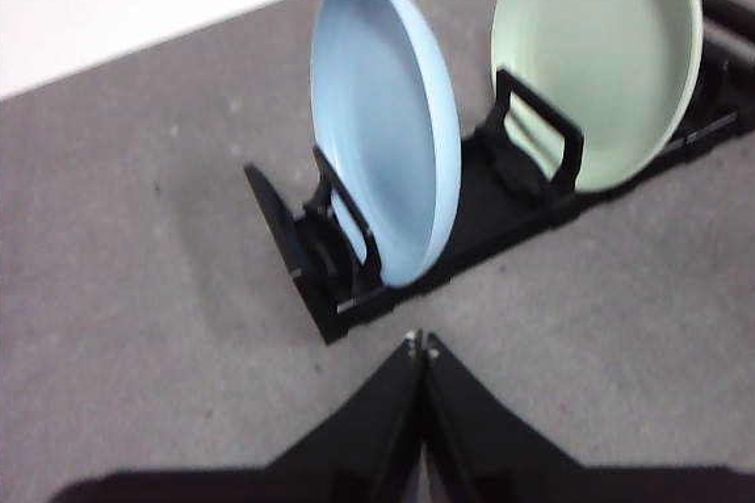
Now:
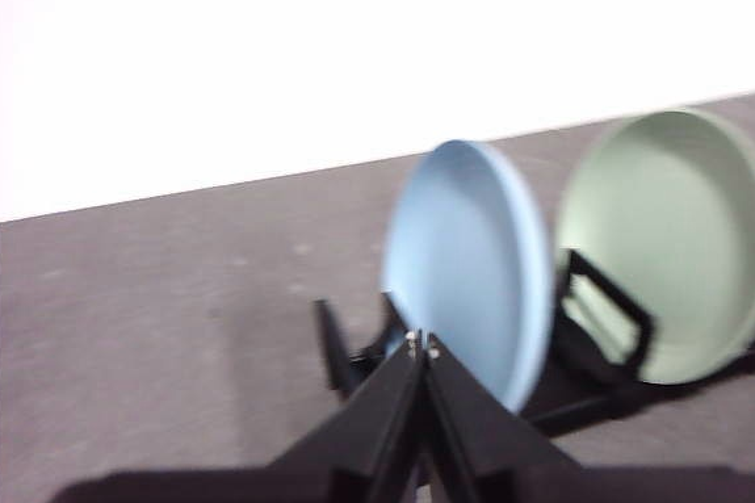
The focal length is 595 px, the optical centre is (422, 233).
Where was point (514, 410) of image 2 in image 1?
[441, 245]
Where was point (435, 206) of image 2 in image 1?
[347, 46]
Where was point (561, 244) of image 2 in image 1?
[494, 62]
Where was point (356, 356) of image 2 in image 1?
[299, 216]
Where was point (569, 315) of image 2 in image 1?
[506, 137]
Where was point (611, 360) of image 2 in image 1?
[548, 176]
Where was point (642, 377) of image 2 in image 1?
[576, 188]
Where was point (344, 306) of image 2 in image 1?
[285, 162]
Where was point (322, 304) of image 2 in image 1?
[250, 168]
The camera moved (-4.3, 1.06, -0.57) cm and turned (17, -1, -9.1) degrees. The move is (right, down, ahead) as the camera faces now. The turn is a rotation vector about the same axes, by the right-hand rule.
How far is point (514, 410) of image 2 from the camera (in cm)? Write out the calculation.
Match in image 1: (441, 245)
Lens distortion: small
Corrected for the turn = (441, 245) rotated by (-17, 1, 9.1) degrees = (436, 431)
Parallax in x = 436 - 514 = -78 px
Pixels from centre = 436 - 422 = 14 px
Depth = (focal length * move right - pixels from centre * move ahead) / parallax = (595 * (-4.3) - 14 * (-0.57)) / (-78) = (-2558.5 - (-7.98)) / (-78) = -2550.52 / (-78) = 32.7 cm
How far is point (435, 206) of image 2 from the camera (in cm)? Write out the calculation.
Match in image 1: (347, 46)
Lens distortion: small
Corrected for the turn = (347, 46) rotated by (-17, 1, 9.1) degrees = (376, 220)
Parallax in x = 376 - 435 = -59 px
Pixels from centre = 376 - 422 = -46 px
Depth = (focal length * move right - pixels from centre * move ahead) / parallax = (595 * (-4.3) - (-46) * (-0.57)) / (-59) = (-2558.5 - 26.22) / (-59) = -2584.72 / (-59) = 43.8 cm
